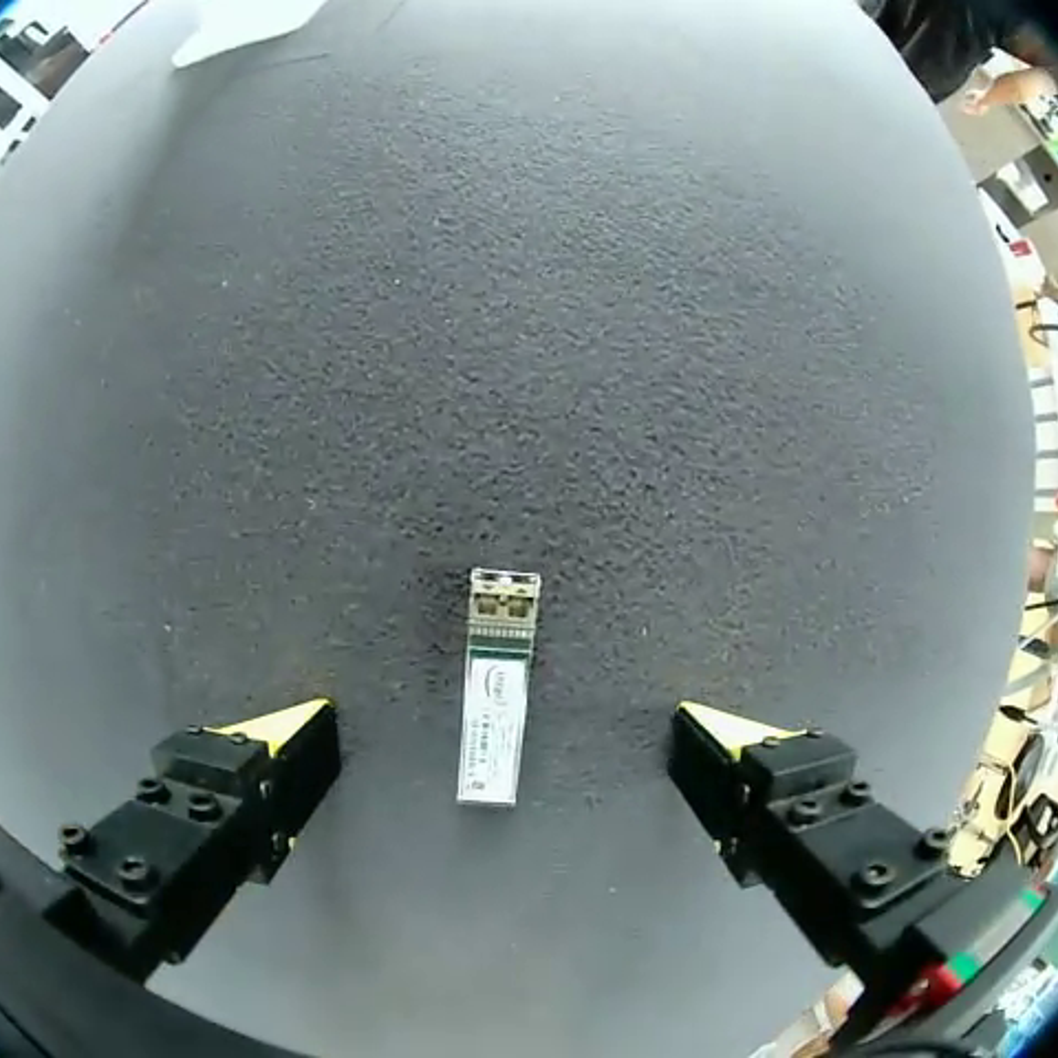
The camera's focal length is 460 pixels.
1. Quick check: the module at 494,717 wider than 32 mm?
no
